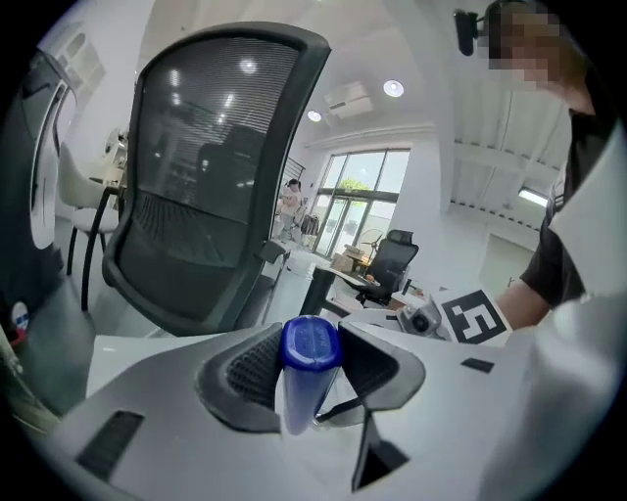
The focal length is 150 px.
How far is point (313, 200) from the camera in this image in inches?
220.80

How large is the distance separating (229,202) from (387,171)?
16.544 ft

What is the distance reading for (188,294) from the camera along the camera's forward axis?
0.24 metres

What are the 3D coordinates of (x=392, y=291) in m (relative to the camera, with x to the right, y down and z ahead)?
(0.755, 0.363, 1.214)

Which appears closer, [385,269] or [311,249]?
[385,269]

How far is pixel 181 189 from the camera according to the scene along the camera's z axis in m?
0.21

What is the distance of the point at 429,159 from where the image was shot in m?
2.81

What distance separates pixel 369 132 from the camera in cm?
372.3

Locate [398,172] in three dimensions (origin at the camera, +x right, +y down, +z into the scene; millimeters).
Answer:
(2606, -2301, 3648)

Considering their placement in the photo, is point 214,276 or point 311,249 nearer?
point 214,276

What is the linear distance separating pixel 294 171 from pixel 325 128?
2.15 metres

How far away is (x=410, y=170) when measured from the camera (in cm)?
319.2

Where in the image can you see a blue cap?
[311,344]

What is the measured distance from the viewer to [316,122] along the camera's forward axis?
4583 millimetres

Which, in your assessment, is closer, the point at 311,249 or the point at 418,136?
the point at 418,136

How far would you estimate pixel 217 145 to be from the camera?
0.18 metres

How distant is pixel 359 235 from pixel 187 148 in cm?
451.3

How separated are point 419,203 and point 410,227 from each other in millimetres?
659
